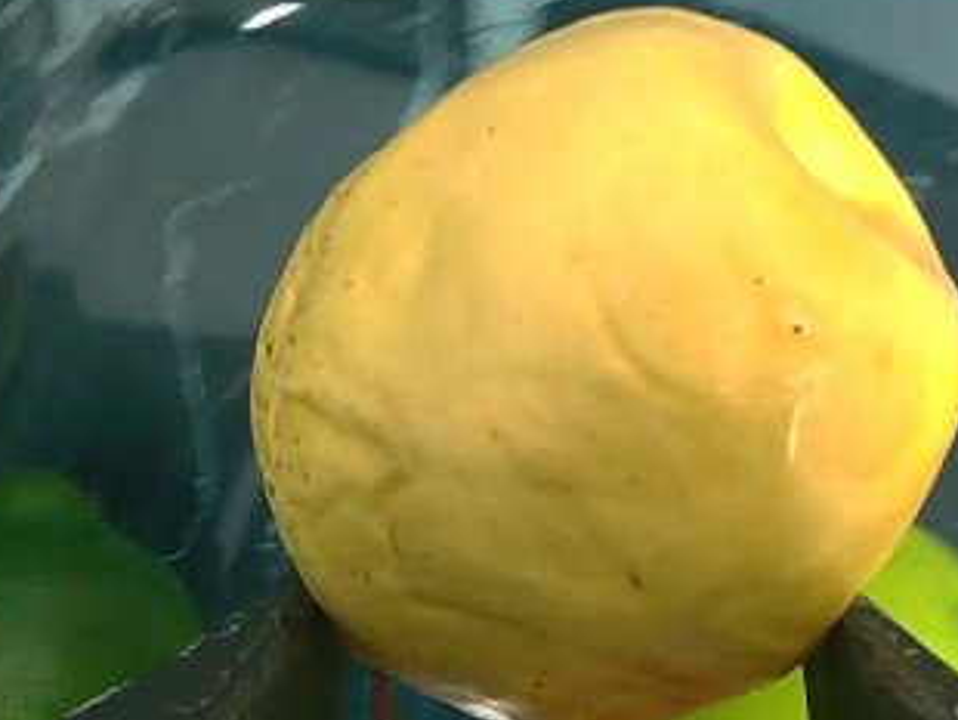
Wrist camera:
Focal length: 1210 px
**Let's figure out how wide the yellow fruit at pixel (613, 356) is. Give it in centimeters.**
~7.1 centimeters.

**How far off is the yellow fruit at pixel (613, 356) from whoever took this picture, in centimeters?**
~10.1 centimeters.

